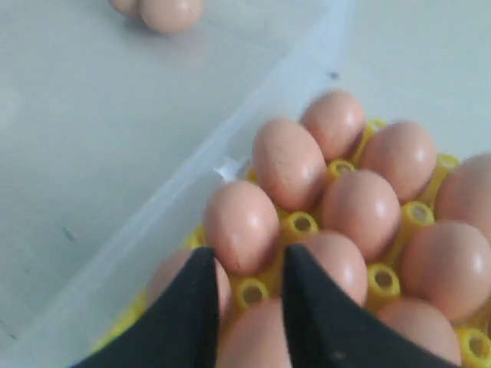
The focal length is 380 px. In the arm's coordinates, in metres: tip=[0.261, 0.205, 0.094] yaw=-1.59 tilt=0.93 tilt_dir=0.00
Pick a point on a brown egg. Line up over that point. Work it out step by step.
Brown egg: at (257, 337)
Going straight down, the gripper lands at: (246, 312)
Offset right in the picture ≈ 0.005 m
Offset up in the picture ≈ -0.011 m
Picture right, in the arm's axes = (cos(yaw), sin(yaw)) = (cos(-1.59), sin(-1.59)) = (-0.019, -1.000)
Picture up, in the arm's axes = (-sin(yaw), cos(yaw)) = (1.000, -0.019)
Move = offset right × picture right + offset up × picture up = 0.005 × (-0.019, -1.000) + (-0.011) × (1.000, -0.019) = (-0.011, -0.005) m
Goal = tip + move = (0.261, 0.205) + (-0.011, -0.005) = (0.250, 0.200) m
Length of the move = √((-0.011)² + (-0.005)²) = 0.012 m
Lined up before moving (within 0.02 m)? 0.012 < 0.02, so yes
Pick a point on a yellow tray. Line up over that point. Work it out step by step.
Yellow tray: at (298, 225)
Going straight down, the gripper lands at: (246, 312)
Offset right in the picture ≈ 0.030 m
Offset up in the picture ≈ 0.052 m
Picture right, in the arm's axes = (cos(yaw), sin(yaw)) = (cos(-1.59), sin(-1.59)) = (-0.019, -1.000)
Picture up, in the arm's axes = (-sin(yaw), cos(yaw)) = (1.000, -0.019)
Move = offset right × picture right + offset up × picture up = 0.030 × (-0.019, -1.000) + 0.052 × (1.000, -0.019) = (0.051, -0.031) m
Goal = tip + move = (0.261, 0.205) + (0.051, -0.031) = (0.312, 0.174) m
Length of the move = √(0.051² + (-0.031)²) = 0.060 m
Lined up before moving (within 0.02 m)? 0.060 ≥ 0.02, so no
